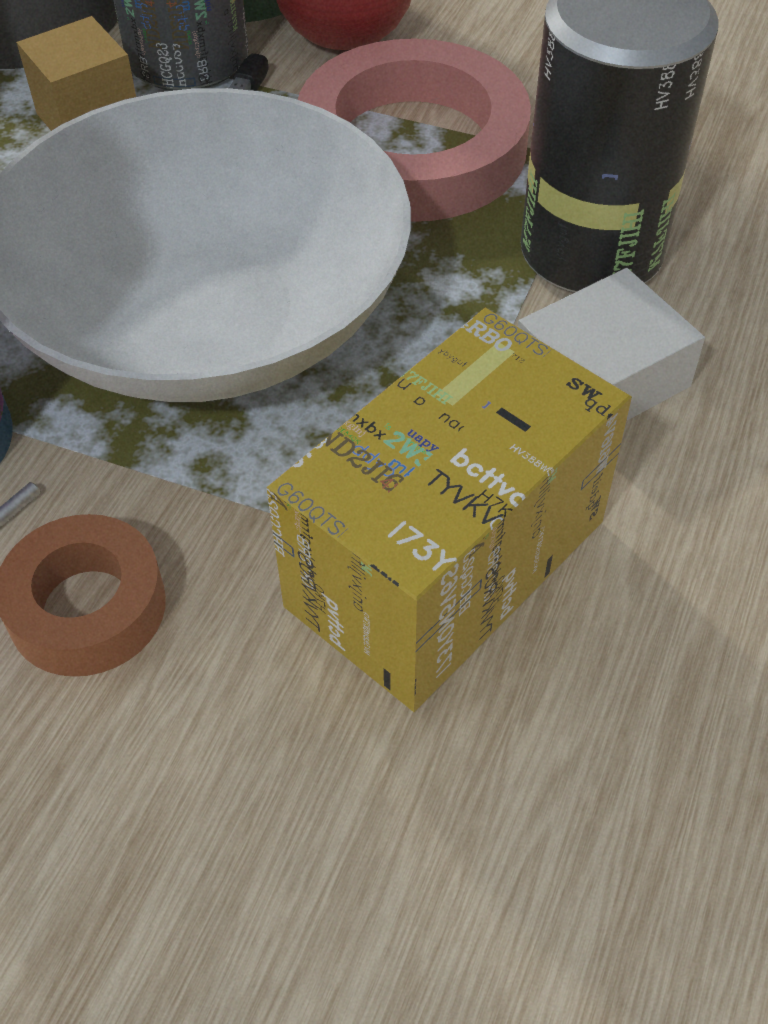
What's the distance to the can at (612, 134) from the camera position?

~46.7 centimeters.

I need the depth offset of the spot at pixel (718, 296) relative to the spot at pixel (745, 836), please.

~14.9 centimeters.

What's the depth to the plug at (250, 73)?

~62.3 centimeters.

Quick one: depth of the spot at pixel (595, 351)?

~47.9 centimeters.

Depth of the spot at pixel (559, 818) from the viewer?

~39.5 centimeters.

